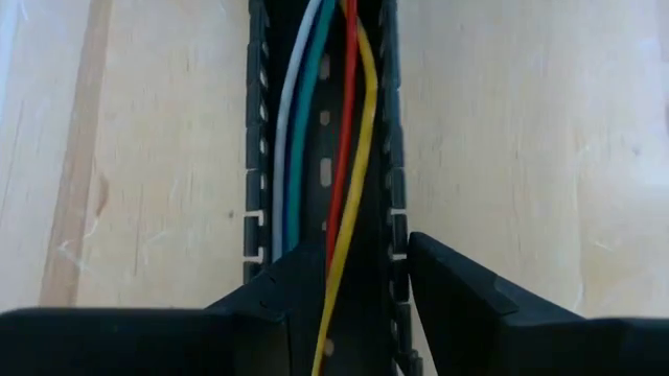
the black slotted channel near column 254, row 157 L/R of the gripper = left
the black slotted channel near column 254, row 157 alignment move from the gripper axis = left: 4.3 centimetres, up: 2.2 centimetres
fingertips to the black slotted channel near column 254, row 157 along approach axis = 3.4 centimetres
